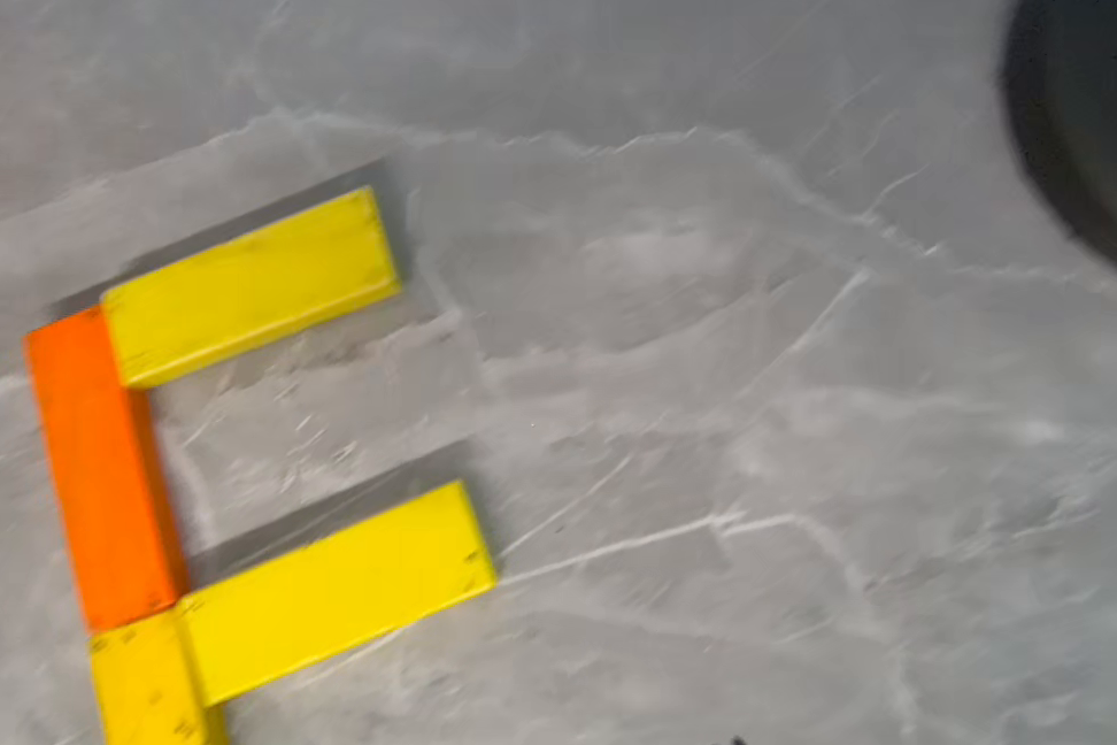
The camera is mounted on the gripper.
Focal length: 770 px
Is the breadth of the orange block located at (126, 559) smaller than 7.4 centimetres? Yes.
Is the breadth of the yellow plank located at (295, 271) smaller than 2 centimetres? No.
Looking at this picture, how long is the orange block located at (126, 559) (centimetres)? 8.9
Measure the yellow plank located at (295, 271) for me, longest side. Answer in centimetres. 9.0
